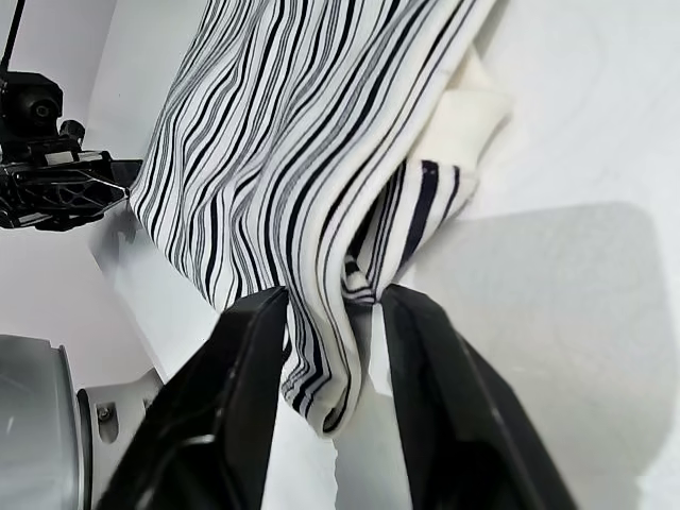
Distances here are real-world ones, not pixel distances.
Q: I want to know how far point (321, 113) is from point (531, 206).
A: Somewhere around 7.7 centimetres.
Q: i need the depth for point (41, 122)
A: That's 23.0 centimetres.
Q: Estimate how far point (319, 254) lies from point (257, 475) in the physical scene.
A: About 5.6 centimetres, straight-line.
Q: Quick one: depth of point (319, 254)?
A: Approximately 9.3 centimetres.
